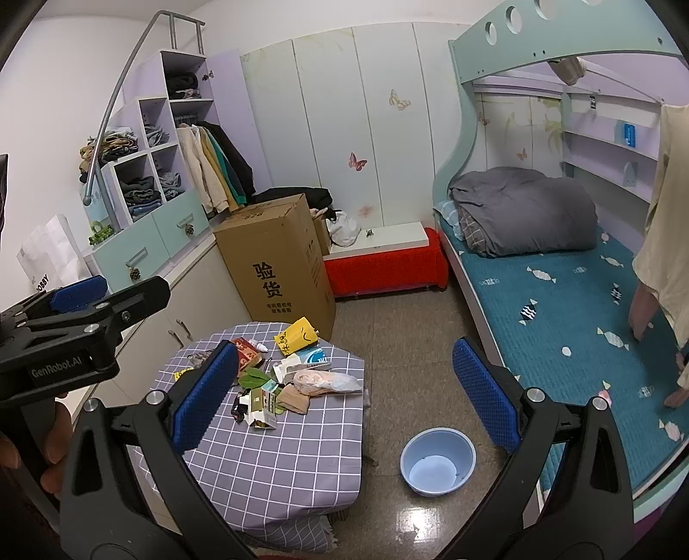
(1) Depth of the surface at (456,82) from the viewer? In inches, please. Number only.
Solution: 52.1
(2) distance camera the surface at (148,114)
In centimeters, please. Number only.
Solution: 99.5
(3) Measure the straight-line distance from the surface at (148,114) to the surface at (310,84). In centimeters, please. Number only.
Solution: 103.4
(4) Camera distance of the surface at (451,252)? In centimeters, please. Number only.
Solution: 147.5
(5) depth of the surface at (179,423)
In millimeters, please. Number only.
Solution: 58
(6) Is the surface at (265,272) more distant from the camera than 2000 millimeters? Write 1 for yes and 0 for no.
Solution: 0
